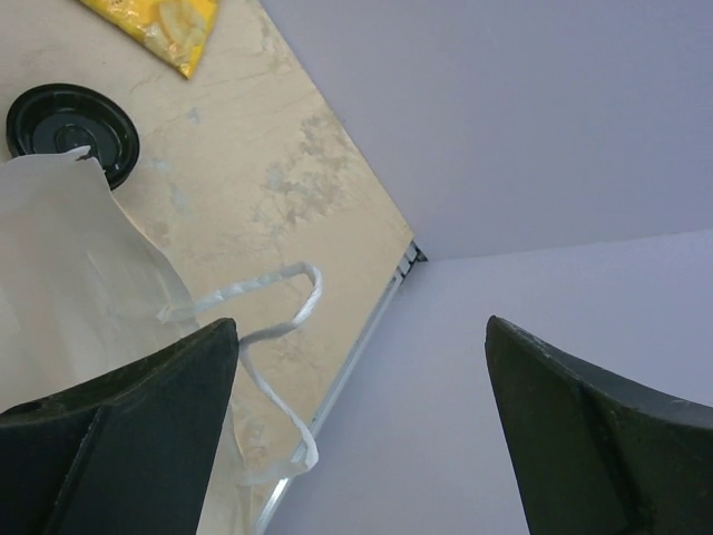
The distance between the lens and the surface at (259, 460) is 48 cm.
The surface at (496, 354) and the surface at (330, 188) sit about 48 cm from each other.
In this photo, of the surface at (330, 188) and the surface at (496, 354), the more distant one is the surface at (330, 188).
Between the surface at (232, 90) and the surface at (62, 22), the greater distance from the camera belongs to the surface at (232, 90).
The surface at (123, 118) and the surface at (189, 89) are 11 cm apart.
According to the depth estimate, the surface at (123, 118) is 37 cm from the camera.
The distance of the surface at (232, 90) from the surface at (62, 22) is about 16 cm.
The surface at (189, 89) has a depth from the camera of 46 cm.
